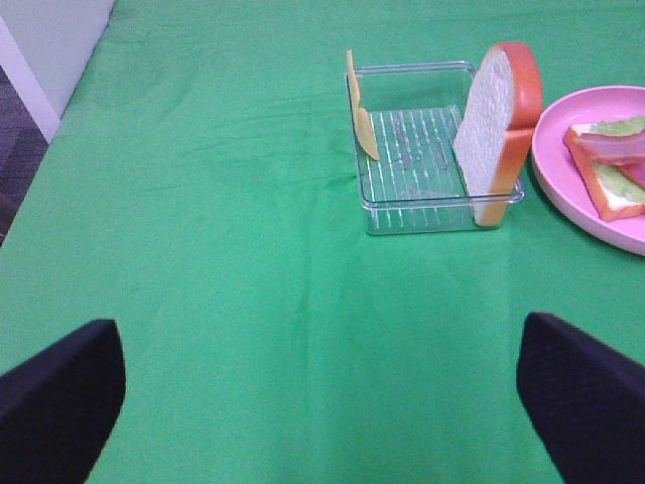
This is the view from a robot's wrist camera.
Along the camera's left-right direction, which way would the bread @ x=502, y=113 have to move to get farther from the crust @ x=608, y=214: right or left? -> left
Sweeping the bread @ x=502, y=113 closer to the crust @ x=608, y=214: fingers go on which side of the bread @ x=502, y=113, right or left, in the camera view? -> left
